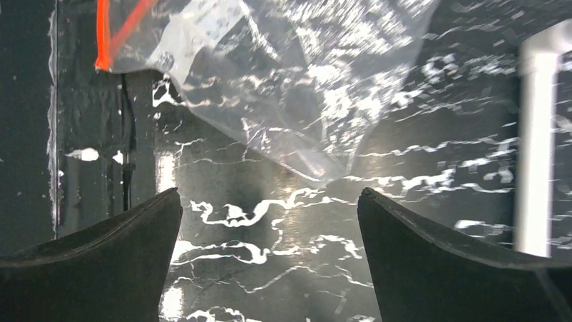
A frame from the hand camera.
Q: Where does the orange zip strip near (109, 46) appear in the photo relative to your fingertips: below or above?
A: The orange zip strip near (109, 46) appears above the fingertips in the photo.
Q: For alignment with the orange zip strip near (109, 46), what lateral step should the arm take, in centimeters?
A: Approximately 14.9 cm to the left.
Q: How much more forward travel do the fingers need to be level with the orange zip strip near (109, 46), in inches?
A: Roughly 7.1 in ahead of the tips.
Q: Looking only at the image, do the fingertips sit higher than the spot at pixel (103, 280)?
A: Yes.
